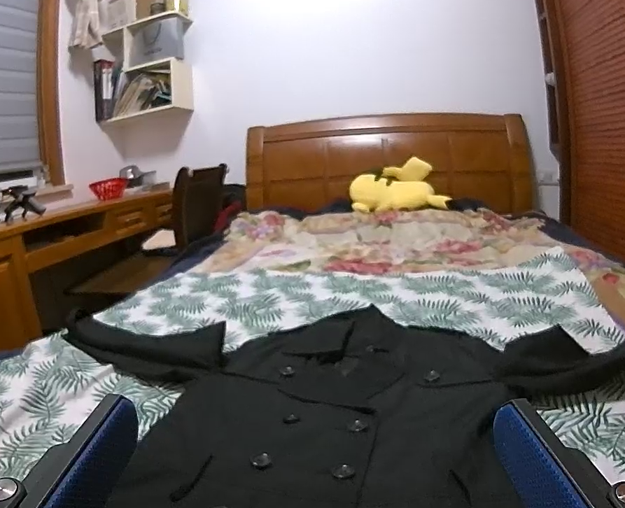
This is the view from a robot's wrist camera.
Prompt: From the camera's point of view, which is nearer: pixel (544, 282) or pixel (10, 10)?
Response: Pixel (544, 282).

Prompt: From this vantage point, how far off is pixel (5, 280) in metres?
Response: 1.18 m.

Prompt: I'd like to know the distance between pixel (215, 276) and pixel (5, 280). [metres]
Response: 0.74 m.

Prompt: Can you tell me whether pixel (249, 128) or pixel (215, 276) is closer to the camera?
Response: Pixel (215, 276).

Prompt: Find the distance between pixel (222, 363) and the camera. [metres]
Response: 0.66 m.

